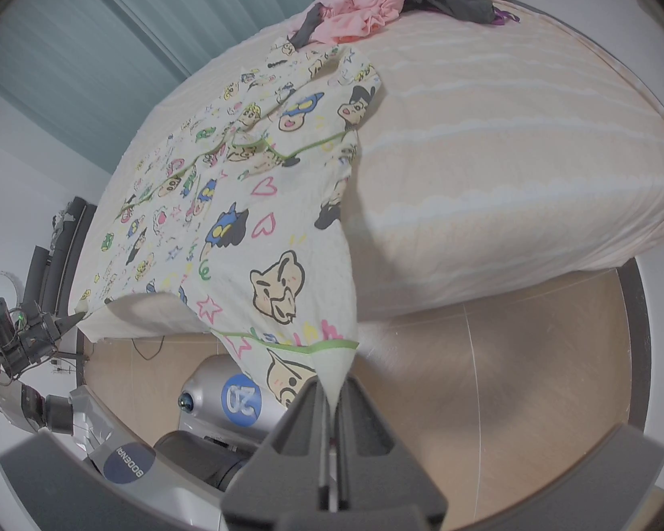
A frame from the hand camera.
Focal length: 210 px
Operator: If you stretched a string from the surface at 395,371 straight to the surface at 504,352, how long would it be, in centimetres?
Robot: Roughly 28.7 centimetres.
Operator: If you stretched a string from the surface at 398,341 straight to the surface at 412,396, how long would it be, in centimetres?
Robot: Roughly 14.5 centimetres.
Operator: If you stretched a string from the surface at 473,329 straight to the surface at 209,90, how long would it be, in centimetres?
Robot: Roughly 99.9 centimetres.
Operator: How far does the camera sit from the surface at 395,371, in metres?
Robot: Roughly 0.475 metres.
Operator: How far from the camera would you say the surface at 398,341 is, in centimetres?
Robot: Roughly 50.1 centimetres.
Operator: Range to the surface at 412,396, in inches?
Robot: Roughly 17.3 inches.
